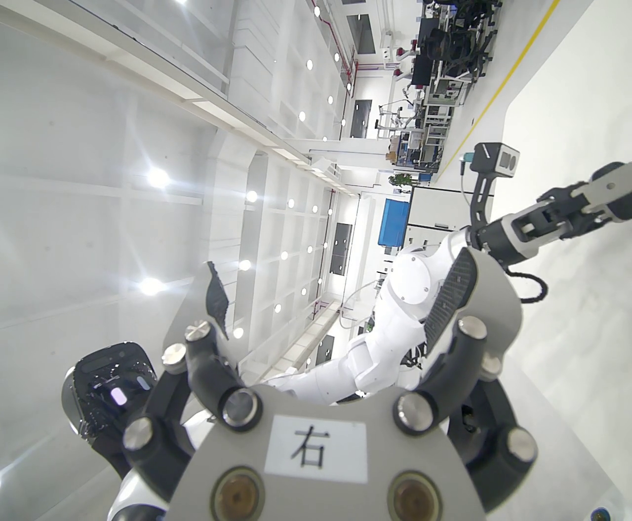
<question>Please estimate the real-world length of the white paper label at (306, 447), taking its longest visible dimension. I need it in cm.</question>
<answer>2 cm</answer>
